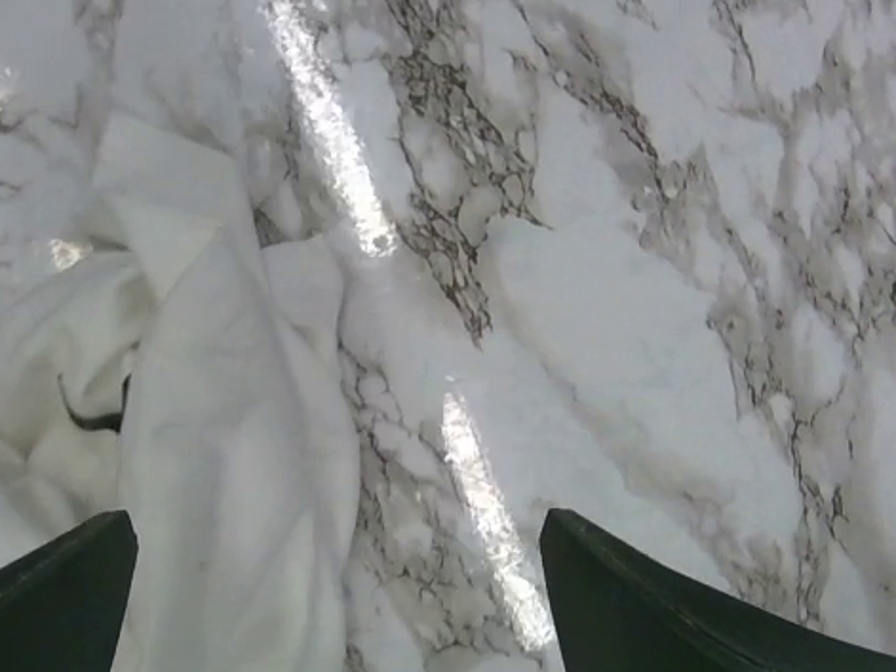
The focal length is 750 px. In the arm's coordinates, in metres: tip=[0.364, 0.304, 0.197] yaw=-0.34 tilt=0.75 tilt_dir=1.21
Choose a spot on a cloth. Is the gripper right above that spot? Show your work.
Cloth: at (231, 463)
Spot straight below the gripper: (344, 422)
Error right in the image: about -0.034 m
Error up in the image: about -0.002 m
Image right, in the arm's axes = (cos(yaw), sin(yaw)) = (cos(-0.34), sin(-0.34)) = (0.943, -0.333)
Image up, in the arm's axes = (-sin(yaw), cos(yaw)) = (0.333, 0.943)
Move = error right * image right + error up * image up = -0.034 * (0.943, -0.333) + (-0.002) * (0.333, 0.943) = (-0.033, 0.009) m
Target = tip + move = (0.364, 0.304) + (-0.033, 0.009) = (0.331, 0.313) m
Length of the move = sqrt((-0.033)^2 + 0.009^2) = 0.034 m
Lined up (within 0.02 m)? 0.034 >= 0.02, so no
